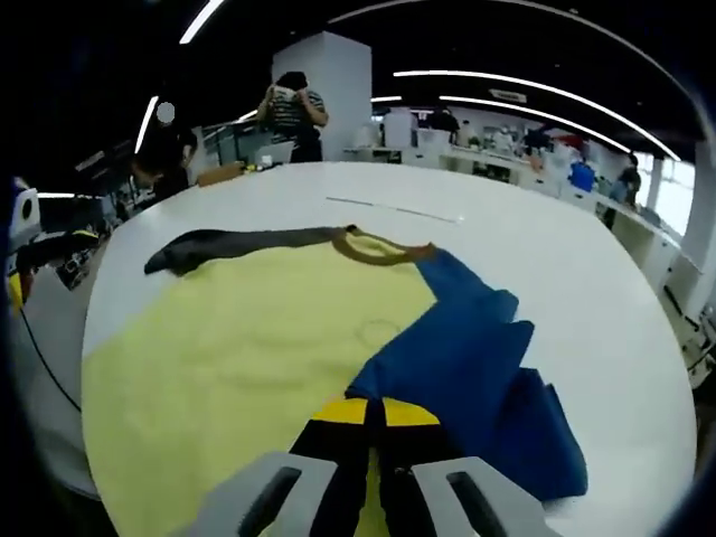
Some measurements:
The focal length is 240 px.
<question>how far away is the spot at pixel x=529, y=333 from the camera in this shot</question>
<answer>14.6 cm</answer>
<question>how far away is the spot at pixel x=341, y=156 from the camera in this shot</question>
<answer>273.2 cm</answer>
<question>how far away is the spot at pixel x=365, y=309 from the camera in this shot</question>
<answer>19.2 cm</answer>
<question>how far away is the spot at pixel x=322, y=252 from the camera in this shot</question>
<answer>27.2 cm</answer>
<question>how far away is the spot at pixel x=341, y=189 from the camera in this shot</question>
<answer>53.3 cm</answer>
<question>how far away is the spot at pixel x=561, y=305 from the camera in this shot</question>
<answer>18.6 cm</answer>
